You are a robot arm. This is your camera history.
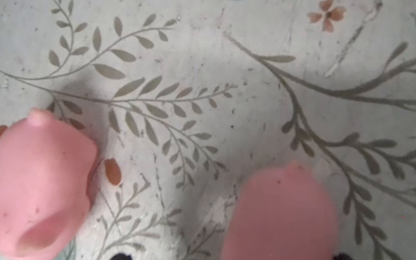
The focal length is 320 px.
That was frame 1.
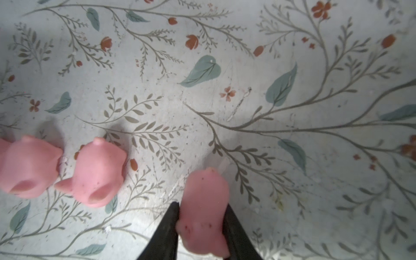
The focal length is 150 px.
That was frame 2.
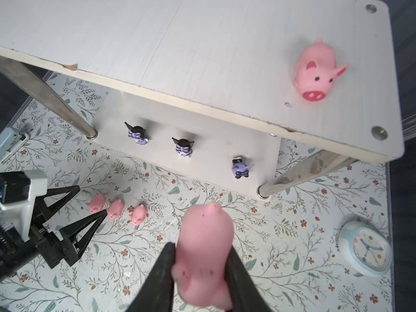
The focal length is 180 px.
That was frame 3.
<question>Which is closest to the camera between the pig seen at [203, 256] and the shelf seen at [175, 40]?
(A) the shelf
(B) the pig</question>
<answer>B</answer>
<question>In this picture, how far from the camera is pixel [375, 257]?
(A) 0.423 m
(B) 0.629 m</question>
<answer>A</answer>
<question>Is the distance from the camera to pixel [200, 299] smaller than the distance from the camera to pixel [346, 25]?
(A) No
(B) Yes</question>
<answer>B</answer>
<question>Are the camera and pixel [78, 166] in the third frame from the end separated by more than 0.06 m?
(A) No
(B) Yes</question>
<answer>B</answer>
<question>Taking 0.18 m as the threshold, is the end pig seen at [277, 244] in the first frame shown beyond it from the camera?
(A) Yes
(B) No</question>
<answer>B</answer>
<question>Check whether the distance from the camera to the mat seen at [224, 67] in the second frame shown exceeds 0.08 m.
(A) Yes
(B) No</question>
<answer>A</answer>
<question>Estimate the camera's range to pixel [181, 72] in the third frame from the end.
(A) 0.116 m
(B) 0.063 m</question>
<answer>A</answer>
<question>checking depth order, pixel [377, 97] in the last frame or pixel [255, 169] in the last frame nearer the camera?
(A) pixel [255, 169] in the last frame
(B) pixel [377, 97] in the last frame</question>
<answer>B</answer>
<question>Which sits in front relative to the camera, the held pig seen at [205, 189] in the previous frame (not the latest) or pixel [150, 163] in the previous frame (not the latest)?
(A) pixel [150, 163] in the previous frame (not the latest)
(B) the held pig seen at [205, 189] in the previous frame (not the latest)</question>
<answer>B</answer>
